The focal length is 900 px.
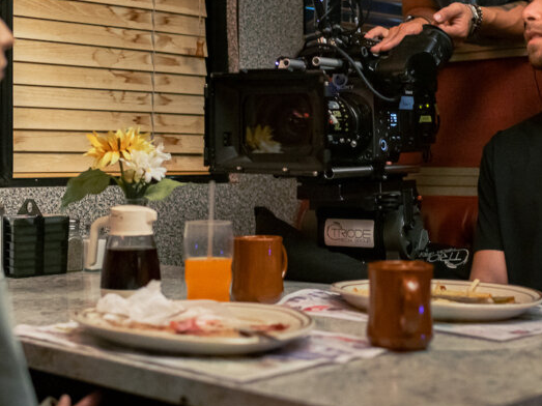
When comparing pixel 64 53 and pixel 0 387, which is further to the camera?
pixel 64 53

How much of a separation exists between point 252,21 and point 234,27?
0.08 m

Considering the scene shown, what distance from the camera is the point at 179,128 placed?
2772mm

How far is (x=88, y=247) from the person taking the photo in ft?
6.88

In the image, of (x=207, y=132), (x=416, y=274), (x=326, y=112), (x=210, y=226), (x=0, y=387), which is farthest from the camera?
(x=207, y=132)

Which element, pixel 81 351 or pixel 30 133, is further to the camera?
pixel 30 133

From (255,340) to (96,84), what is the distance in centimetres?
162

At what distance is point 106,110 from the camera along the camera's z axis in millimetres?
2580

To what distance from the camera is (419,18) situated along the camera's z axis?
6.99ft

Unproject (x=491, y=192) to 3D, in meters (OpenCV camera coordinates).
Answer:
(0.52, -0.03, 2.09)

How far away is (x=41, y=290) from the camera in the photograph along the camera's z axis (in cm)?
180

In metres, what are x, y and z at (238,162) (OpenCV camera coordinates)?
(-0.07, -0.09, 2.06)

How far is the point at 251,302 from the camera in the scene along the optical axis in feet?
4.79

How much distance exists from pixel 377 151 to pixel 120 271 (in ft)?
2.27

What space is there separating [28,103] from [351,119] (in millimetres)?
976

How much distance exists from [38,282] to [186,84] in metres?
1.00

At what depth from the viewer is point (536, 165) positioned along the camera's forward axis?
2014 mm

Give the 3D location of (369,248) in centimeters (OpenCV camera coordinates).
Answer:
(22, 10, 199)

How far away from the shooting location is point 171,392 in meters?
1.02

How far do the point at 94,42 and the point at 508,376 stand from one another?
1.84 metres

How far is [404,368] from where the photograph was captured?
3.44ft

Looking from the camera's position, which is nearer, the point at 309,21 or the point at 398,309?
the point at 398,309

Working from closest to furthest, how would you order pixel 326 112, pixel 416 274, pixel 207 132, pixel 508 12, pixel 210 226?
1. pixel 416 274
2. pixel 210 226
3. pixel 326 112
4. pixel 508 12
5. pixel 207 132
